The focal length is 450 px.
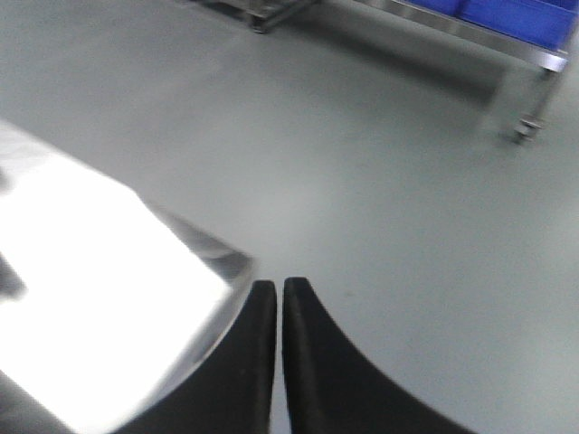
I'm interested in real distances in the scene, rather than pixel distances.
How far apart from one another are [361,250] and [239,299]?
104.7cm

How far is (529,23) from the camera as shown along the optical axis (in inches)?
68.92

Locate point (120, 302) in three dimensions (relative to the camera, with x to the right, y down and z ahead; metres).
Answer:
(-0.135, 0.089, 0.386)

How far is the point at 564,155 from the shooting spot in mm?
1897

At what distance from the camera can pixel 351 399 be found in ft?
0.22

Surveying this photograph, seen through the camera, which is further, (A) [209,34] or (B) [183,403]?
(A) [209,34]

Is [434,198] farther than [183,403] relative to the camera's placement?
Yes

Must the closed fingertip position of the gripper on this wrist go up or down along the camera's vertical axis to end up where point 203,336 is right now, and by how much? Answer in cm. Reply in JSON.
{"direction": "down", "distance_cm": 8.8}

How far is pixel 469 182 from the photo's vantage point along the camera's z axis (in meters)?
1.72

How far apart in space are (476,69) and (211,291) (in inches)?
93.24

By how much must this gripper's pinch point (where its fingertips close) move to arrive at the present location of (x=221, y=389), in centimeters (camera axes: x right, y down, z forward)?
(-0.9, 0.0, -5.0)

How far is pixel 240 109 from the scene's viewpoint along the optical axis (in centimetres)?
187.7

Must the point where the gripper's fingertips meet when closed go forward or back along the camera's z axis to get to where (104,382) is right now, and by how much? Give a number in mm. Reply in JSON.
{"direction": "forward", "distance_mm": 219}

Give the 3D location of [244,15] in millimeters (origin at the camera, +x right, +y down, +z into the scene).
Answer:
(-184, -1001, 2455)

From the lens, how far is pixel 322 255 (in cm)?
139.5

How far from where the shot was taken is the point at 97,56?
203.8 centimetres

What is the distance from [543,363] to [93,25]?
2327 mm

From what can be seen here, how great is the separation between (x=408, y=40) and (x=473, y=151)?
3.133 ft

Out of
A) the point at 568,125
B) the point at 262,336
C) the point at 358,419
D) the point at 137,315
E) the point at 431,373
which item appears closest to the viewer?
the point at 358,419

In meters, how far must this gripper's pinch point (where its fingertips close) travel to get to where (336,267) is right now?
1.28

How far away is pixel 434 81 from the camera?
7.283ft

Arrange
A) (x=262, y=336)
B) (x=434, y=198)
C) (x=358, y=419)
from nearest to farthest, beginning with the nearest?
1. (x=358, y=419)
2. (x=262, y=336)
3. (x=434, y=198)

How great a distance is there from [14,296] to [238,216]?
3.578 ft

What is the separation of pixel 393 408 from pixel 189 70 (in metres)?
2.12

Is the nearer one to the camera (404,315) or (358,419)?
(358,419)

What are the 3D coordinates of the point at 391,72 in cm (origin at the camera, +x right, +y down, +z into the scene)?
(56.4, -62.9, 223.9)

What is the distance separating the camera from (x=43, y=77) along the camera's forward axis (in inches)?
74.17
